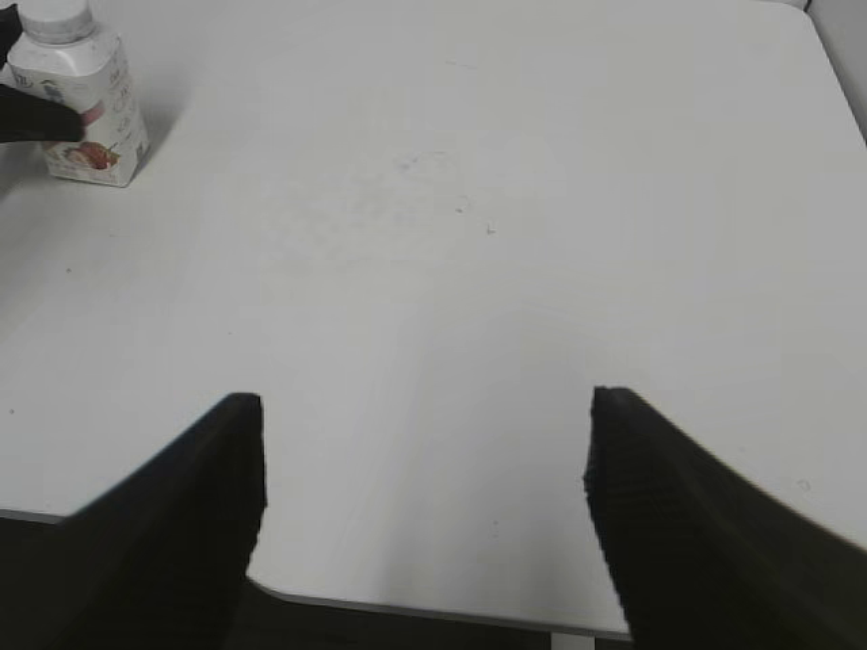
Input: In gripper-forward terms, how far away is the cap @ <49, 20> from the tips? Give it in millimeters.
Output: Looks like 331 mm.
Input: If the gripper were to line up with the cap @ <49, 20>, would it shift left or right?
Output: Should be left.
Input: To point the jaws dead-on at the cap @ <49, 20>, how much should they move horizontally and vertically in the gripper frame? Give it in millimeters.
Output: You'd move 216 mm left and 60 mm up.
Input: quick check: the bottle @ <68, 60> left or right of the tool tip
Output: Left for the bottle @ <68, 60>.
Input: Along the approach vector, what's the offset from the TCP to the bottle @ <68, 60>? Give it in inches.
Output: Estimated 13.2 in.
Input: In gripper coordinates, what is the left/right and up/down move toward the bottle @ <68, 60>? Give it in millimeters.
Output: Move 212 mm left and 38 mm up.
